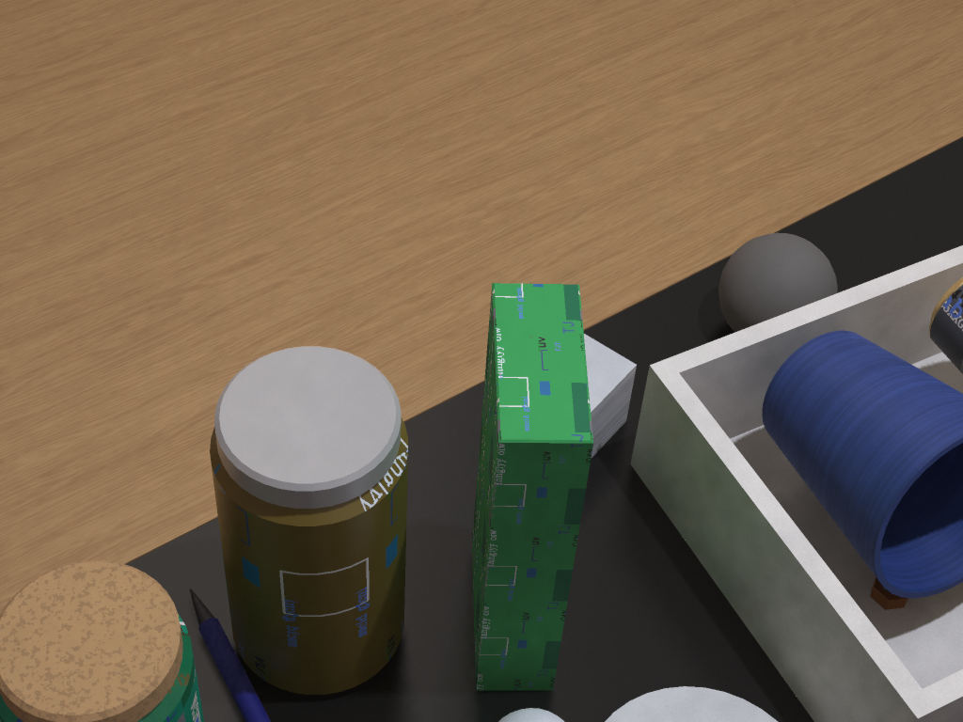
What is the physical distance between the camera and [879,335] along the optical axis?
817 millimetres

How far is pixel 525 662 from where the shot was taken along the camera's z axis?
27.75 inches

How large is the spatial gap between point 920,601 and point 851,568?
3.4cm

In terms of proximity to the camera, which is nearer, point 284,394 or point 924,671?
point 284,394

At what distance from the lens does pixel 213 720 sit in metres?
0.71

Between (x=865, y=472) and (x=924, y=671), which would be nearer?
(x=865, y=472)

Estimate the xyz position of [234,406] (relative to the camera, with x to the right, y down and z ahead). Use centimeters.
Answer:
(-9.4, 1.7, 62.5)

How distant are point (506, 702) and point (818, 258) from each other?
0.28m

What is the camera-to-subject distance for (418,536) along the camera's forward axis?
77.5 cm

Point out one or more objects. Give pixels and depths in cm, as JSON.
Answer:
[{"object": "box", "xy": [528, 482], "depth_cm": 60.6}, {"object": "ball", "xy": [773, 279], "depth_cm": 81.9}]

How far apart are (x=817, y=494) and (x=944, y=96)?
1.54 meters

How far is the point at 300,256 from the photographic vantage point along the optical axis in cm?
190.3

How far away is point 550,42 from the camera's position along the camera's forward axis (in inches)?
85.82

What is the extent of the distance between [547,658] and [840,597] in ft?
0.41

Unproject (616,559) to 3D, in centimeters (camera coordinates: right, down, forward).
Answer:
(6.3, 9.3, 77.2)

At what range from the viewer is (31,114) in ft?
6.69

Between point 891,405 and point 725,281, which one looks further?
point 725,281

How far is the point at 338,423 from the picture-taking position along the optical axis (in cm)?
62.2
